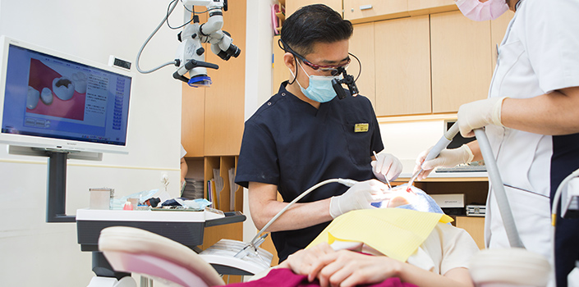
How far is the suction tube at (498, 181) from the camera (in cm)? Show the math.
Opposite edges: (478, 129), (517, 248)
True size ≈ 25.5 cm
Size in pixels = √((517 − 478)² + (248 − 129)²) = 125 px
Focal length ≈ 390 px
Depth = focal length × true size / size in pixels = 390 × 25.5 / 125 = 79.6 cm
